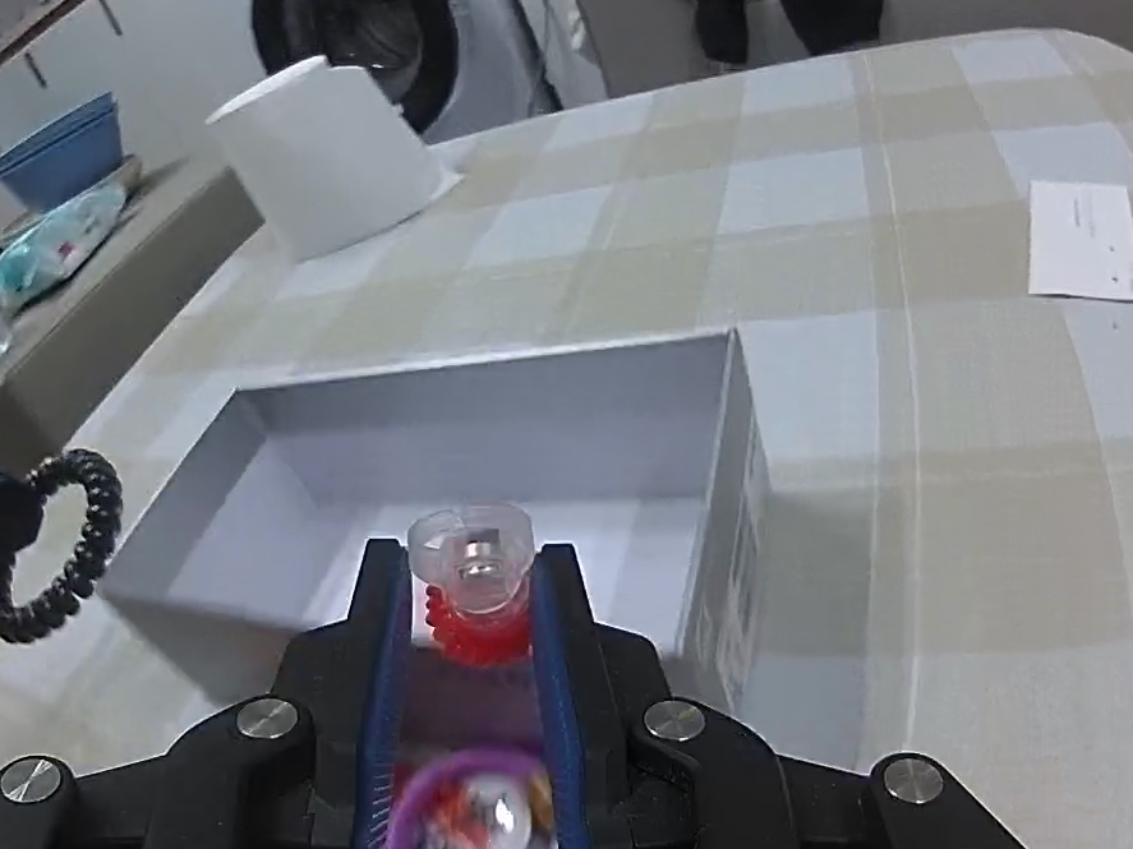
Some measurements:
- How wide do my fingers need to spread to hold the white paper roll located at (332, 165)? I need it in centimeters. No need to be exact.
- Roughly 12 centimeters.
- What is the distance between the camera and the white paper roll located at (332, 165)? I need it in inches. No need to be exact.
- 20 inches.
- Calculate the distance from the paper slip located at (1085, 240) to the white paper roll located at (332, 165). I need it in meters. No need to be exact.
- 0.44 meters
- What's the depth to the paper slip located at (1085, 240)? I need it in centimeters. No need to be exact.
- The depth is 25 centimeters.
